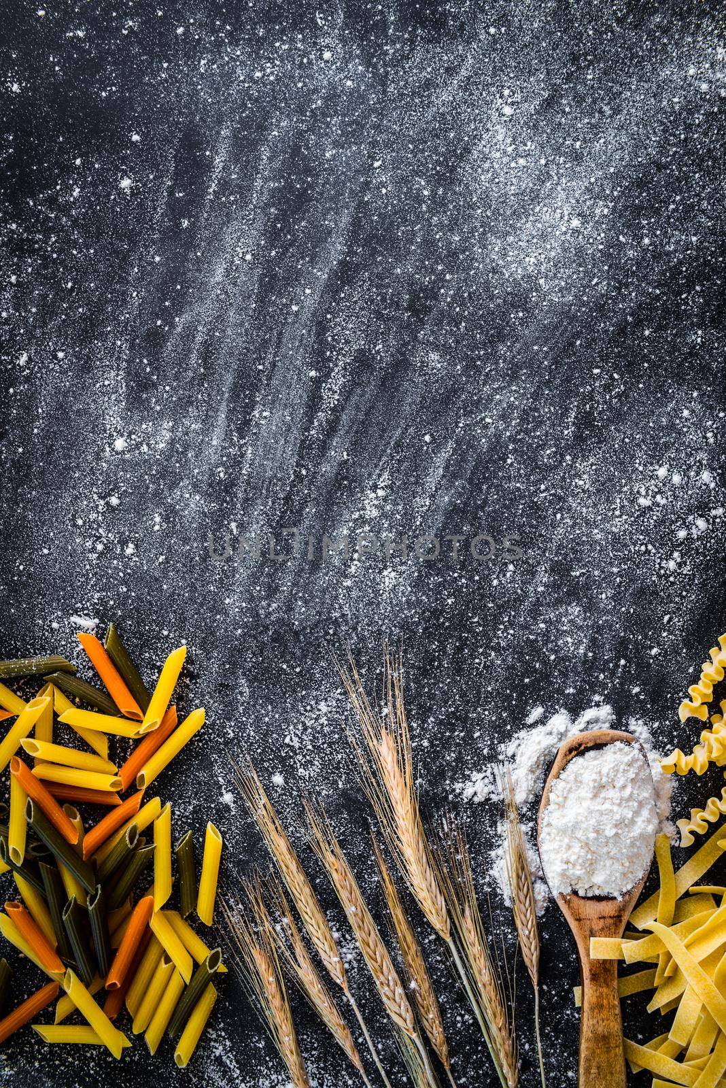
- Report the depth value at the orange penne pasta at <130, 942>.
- 0.352 meters
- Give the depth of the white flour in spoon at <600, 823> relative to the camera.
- 0.336 meters
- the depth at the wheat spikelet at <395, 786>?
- 0.347 meters
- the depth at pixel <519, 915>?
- 0.346 meters
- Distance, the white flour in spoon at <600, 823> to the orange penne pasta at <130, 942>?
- 0.211 meters
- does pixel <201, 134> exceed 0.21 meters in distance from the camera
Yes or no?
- Yes
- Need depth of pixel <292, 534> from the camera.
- 0.367 meters
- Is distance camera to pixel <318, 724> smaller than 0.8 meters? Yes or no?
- Yes
